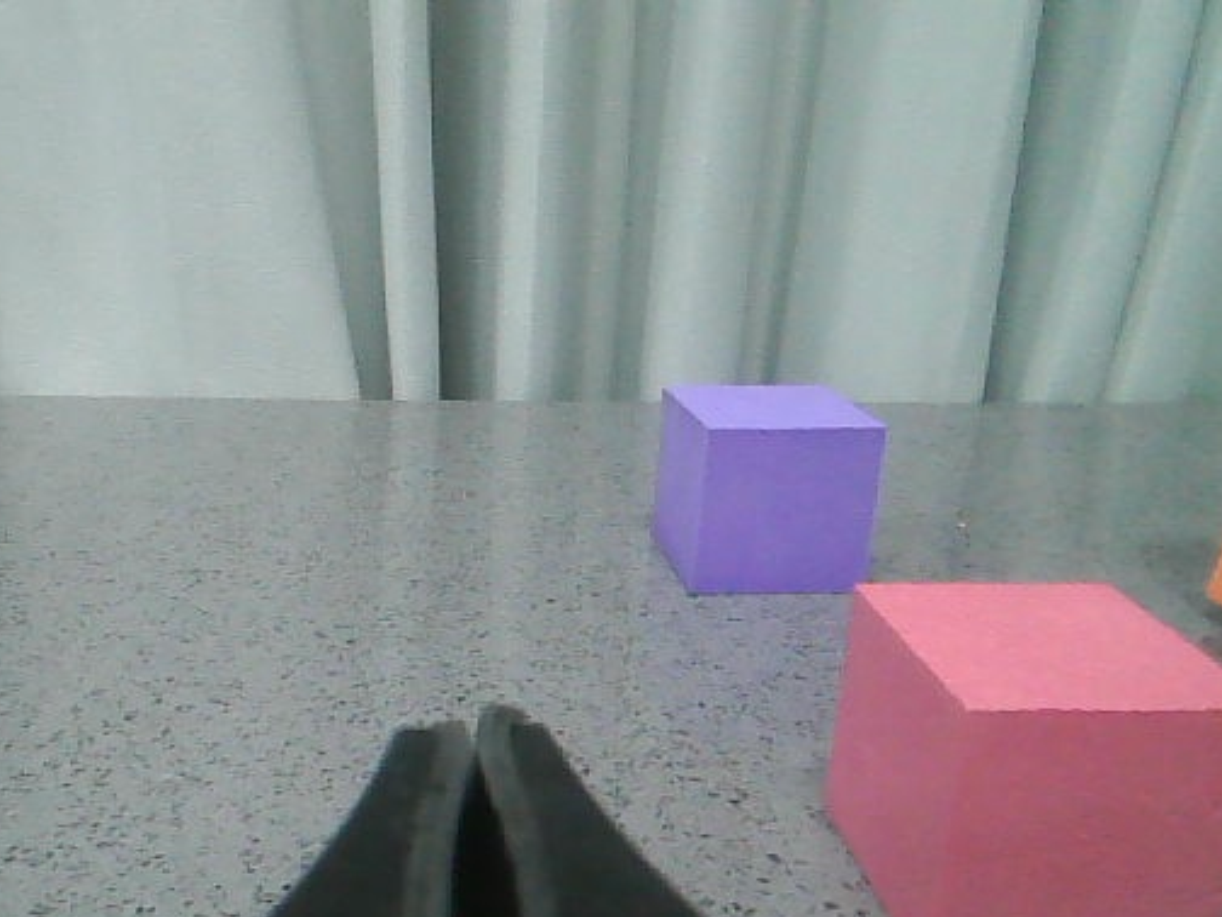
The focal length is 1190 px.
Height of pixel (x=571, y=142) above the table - 133 mm.
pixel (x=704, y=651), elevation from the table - 0 mm.
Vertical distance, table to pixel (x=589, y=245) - 78 mm.
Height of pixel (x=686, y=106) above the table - 152 mm.
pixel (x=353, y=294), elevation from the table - 53 mm.
